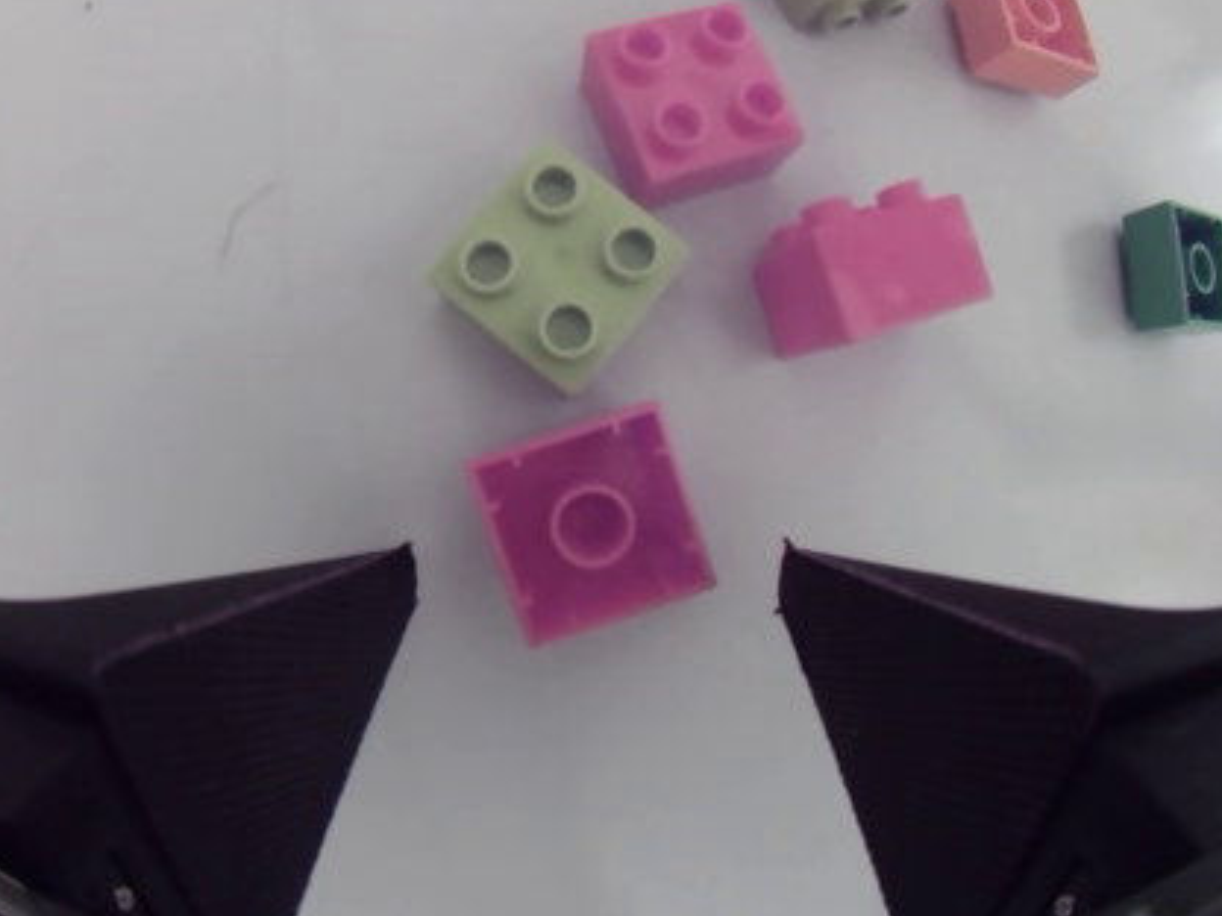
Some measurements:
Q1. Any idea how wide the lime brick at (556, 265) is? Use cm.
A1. 3.1 cm.

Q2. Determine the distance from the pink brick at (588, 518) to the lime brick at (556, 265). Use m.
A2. 0.040 m.

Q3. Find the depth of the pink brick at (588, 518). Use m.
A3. 0.104 m.

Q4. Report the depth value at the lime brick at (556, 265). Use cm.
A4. 10.4 cm.

